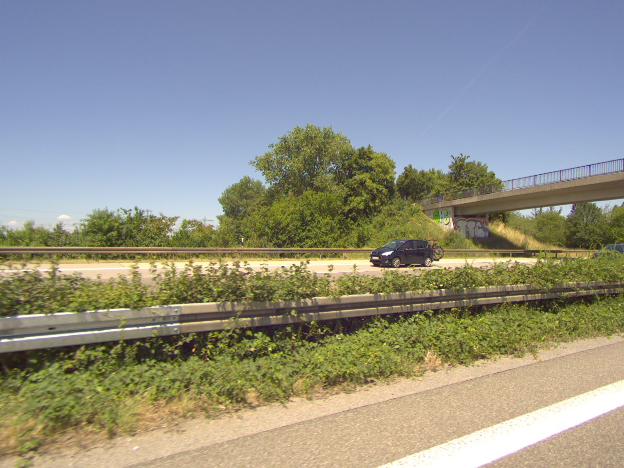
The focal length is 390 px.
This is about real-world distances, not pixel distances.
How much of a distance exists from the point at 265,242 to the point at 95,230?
35.9ft

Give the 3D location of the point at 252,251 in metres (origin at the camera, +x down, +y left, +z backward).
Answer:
(1.15, 4.18, -27.27)

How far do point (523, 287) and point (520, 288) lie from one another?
0.13 m

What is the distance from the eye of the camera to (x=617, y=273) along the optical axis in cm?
904

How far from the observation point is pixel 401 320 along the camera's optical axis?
575 cm

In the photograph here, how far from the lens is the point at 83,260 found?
18728mm

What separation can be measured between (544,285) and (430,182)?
56.7m

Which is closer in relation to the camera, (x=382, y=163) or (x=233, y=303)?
(x=233, y=303)

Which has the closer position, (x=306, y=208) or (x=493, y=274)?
(x=493, y=274)

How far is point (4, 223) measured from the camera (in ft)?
66.2

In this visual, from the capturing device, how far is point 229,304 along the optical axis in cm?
436

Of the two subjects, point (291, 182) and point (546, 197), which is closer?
point (546, 197)

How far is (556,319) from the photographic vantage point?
21.8 feet

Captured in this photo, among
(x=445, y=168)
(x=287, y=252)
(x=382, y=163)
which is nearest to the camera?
(x=287, y=252)

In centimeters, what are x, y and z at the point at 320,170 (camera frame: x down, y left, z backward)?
(-768, -100, -4921)

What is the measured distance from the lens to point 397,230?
45.8 metres

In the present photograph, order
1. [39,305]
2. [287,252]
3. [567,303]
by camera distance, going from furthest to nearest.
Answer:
[287,252], [567,303], [39,305]

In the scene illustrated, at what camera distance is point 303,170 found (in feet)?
171

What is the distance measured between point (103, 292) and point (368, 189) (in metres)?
50.3

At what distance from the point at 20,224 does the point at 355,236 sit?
34078mm

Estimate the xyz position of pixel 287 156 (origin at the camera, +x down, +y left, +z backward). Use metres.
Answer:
(-10.97, 3.60, -57.39)

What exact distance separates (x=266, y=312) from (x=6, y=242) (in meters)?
21.5

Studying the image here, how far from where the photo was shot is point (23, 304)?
3.50 metres
